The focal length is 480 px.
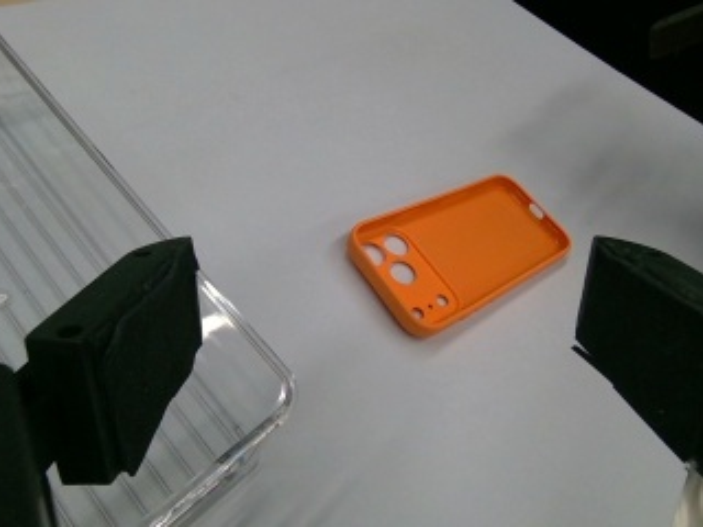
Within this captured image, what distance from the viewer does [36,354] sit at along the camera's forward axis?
2.62 inches

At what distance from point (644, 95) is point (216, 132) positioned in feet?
1.571

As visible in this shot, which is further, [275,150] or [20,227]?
[275,150]

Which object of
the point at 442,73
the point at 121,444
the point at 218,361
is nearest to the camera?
the point at 121,444

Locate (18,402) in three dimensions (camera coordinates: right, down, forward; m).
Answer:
(-0.043, 0.018, 0.062)

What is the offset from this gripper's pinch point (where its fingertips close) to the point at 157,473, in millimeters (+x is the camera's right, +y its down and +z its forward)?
(-87, 80, 74)

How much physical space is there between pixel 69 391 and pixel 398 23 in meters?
0.469

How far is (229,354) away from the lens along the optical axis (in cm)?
22.2

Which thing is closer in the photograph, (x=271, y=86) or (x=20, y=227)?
(x=20, y=227)

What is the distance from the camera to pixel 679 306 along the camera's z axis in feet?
0.240

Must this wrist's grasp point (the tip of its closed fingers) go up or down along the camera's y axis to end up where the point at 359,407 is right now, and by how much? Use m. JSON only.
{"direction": "down", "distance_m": 0.066}

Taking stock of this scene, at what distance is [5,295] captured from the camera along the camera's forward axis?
209 mm

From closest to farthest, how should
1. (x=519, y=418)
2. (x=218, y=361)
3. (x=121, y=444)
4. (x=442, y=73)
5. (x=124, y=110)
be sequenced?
(x=121, y=444) → (x=218, y=361) → (x=519, y=418) → (x=124, y=110) → (x=442, y=73)

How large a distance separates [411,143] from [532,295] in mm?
140

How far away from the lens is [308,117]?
33.8 centimetres

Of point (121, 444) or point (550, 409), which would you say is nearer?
point (121, 444)

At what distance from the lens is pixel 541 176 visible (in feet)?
1.230

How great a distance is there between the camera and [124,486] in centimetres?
18.0

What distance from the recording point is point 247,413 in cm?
20.9

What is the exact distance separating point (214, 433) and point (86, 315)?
144mm

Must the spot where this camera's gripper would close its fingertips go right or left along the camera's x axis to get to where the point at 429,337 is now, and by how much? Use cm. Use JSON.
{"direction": "right", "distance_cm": 3.0}

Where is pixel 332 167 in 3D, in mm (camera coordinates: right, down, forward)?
(-12, -63, 315)

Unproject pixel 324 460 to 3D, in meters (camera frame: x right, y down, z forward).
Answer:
(-0.012, 0.085, 0.207)

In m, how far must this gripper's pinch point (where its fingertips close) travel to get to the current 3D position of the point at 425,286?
0.167

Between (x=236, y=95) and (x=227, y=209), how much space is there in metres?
0.105

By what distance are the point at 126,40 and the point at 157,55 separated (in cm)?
2.4

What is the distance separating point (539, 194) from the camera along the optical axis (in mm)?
360
